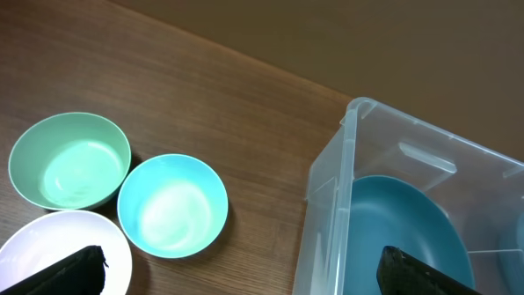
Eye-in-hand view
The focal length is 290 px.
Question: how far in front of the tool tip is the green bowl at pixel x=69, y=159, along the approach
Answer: approximately 24.8 cm

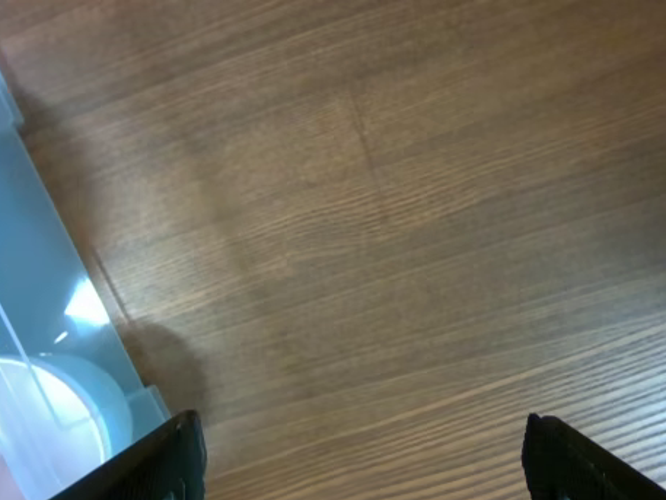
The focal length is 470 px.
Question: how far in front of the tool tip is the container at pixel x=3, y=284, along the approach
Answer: approximately 14.9 cm

